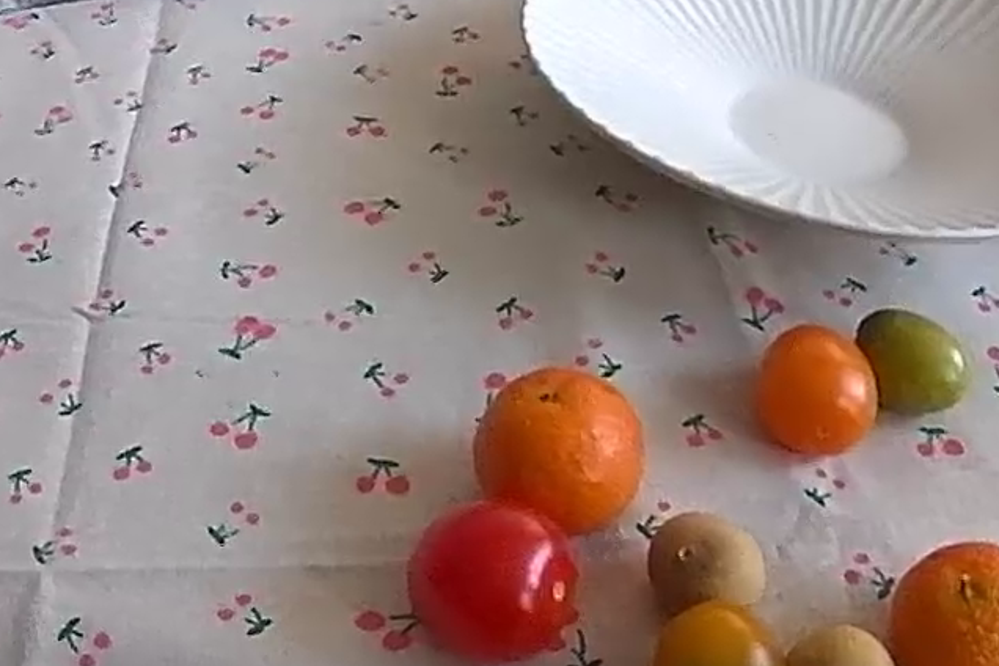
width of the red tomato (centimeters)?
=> 3.7
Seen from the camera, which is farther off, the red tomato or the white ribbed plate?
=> white ribbed plate
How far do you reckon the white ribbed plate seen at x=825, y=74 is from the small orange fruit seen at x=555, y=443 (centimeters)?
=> 23.7
